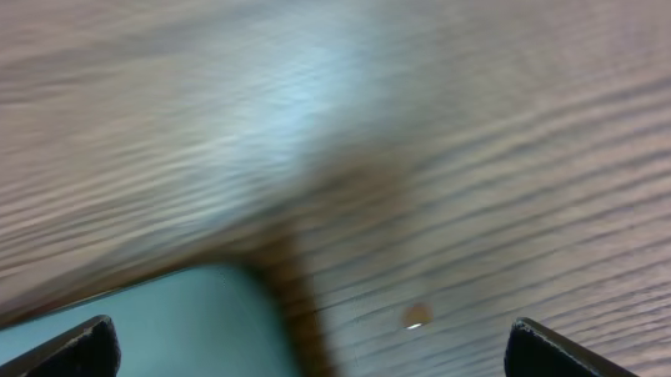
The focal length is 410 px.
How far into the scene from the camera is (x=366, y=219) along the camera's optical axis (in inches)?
7.60

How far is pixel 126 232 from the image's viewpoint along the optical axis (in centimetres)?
19.5

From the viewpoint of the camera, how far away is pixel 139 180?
0.630ft

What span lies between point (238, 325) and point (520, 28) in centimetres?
19.0

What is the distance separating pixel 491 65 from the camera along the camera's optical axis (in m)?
0.18

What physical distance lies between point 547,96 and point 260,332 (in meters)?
0.17

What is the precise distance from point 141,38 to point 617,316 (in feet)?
0.85

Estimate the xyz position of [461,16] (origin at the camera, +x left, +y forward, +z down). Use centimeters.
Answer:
(-5.5, 18.3, -7.6)

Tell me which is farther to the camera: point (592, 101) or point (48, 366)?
point (592, 101)

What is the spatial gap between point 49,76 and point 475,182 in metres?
0.21

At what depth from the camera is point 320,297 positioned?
0.648 feet

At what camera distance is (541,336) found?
84 mm

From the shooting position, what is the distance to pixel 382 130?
188 mm

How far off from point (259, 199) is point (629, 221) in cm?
17.0

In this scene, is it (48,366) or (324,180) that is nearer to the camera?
(48,366)

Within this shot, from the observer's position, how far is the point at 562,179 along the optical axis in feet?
0.62

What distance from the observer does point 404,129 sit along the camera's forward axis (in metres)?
0.19

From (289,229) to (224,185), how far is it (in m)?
0.04

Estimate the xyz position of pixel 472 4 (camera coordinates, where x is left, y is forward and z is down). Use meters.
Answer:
(-0.060, 0.182, -0.081)

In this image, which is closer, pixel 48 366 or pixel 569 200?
pixel 48 366

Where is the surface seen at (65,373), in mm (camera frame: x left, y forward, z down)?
(51, 72, 35)
